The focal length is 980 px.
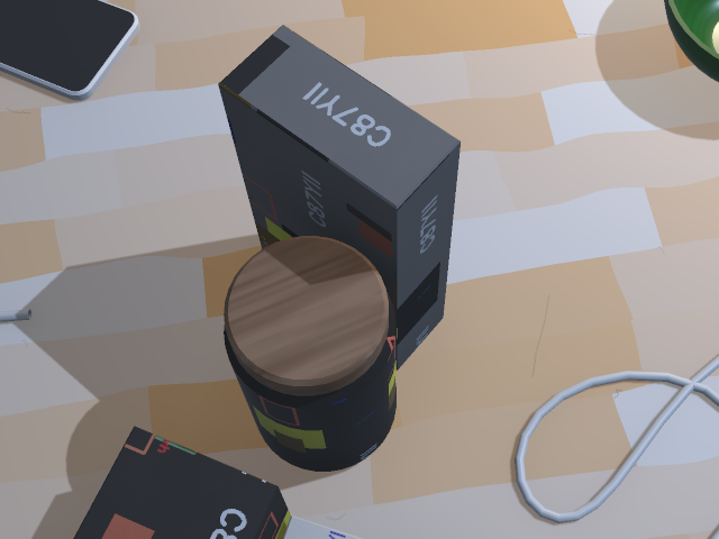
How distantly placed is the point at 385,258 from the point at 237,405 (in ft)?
0.47

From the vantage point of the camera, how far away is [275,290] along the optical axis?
39.6 centimetres

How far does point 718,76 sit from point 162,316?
334 mm

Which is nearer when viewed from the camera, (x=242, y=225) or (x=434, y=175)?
(x=434, y=175)

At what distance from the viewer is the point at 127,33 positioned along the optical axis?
60.5 cm

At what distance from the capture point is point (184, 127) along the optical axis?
58.2 cm

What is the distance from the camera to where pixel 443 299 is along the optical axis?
19.52 inches

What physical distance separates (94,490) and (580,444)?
0.792 feet

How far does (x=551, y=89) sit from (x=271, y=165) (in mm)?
237

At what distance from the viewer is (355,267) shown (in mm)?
399

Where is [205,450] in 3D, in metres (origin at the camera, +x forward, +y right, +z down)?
(0.493, -0.078, 0.091)

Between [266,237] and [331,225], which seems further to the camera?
[266,237]

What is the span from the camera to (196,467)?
1.381ft

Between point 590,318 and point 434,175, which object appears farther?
point 590,318

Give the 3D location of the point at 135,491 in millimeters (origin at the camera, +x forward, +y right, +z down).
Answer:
(417, -95, 94)

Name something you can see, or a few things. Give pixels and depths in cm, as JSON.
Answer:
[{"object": "jar", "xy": [314, 350], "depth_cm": 38.4}, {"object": "box", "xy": [346, 171], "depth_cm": 36.7}]

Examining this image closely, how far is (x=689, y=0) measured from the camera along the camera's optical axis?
59.3 centimetres

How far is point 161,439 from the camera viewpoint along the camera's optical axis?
16.81 inches
